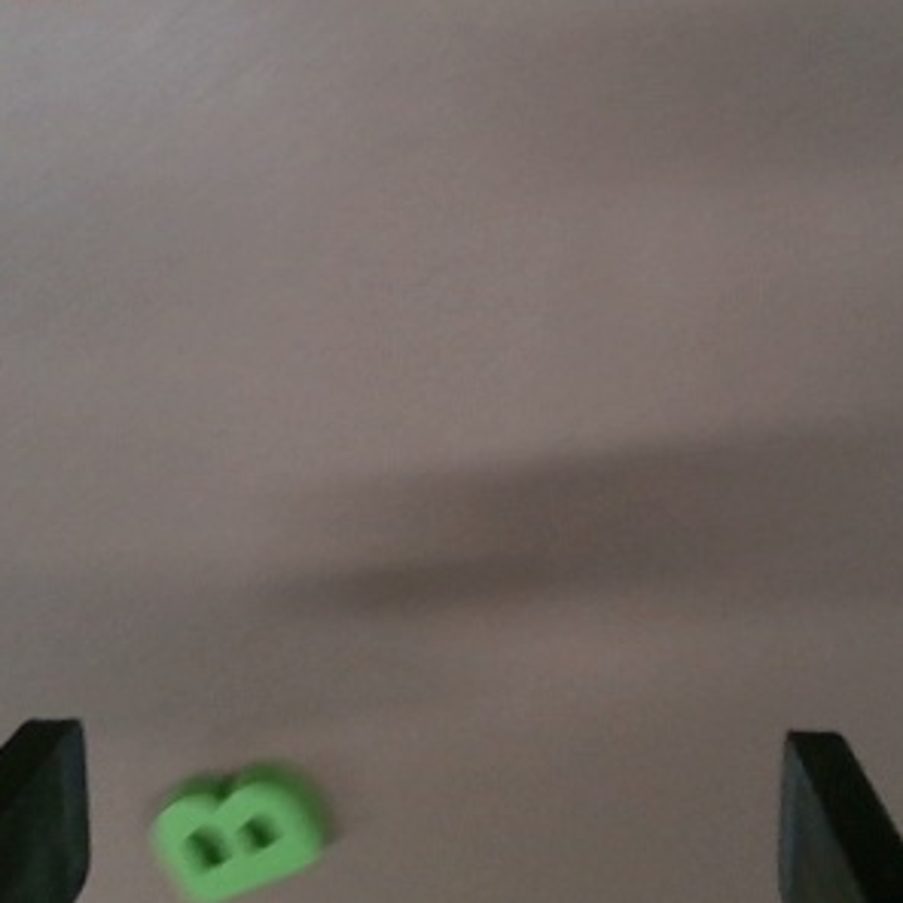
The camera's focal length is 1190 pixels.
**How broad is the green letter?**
24 mm

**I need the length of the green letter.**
36 mm

